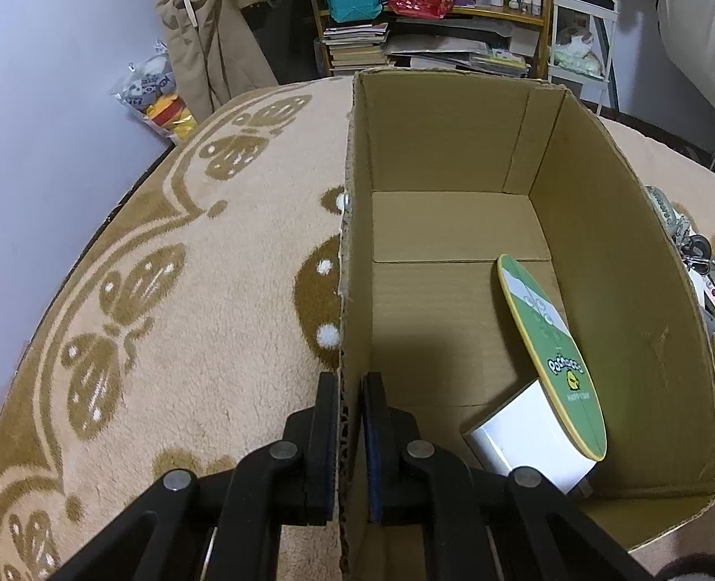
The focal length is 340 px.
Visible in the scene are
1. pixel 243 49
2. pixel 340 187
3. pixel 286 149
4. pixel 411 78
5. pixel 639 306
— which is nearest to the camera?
pixel 639 306

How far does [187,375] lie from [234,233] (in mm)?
129

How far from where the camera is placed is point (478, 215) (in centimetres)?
24.9

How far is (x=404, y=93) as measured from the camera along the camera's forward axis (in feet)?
0.619

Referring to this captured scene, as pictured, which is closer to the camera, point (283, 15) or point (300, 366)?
point (300, 366)

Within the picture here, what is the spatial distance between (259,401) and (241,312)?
0.068 metres

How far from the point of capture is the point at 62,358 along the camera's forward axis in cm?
24.1

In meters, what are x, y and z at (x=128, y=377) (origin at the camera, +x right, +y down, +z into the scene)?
(-0.179, 0.067, 0.220)

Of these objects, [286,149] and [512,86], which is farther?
[286,149]

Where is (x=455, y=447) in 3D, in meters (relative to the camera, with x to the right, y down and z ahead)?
(0.054, 0.085, 0.169)

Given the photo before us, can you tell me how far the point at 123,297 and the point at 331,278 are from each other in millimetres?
201

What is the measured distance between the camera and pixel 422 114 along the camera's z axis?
0.201 metres

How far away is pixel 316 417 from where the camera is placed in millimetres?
90

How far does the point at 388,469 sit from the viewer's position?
73 millimetres

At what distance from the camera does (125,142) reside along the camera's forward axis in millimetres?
881

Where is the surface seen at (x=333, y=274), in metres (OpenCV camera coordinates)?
(-0.017, -0.011, 0.243)

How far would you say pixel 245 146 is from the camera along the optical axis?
37.1 cm

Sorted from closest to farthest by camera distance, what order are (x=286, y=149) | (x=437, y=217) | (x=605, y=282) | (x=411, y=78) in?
1. (x=605, y=282)
2. (x=411, y=78)
3. (x=437, y=217)
4. (x=286, y=149)

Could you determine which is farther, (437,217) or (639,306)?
(437,217)

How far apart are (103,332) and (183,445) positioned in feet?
0.480

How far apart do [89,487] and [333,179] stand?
0.337 meters

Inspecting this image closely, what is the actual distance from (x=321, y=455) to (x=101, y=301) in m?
0.311

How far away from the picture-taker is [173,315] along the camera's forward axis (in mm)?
245
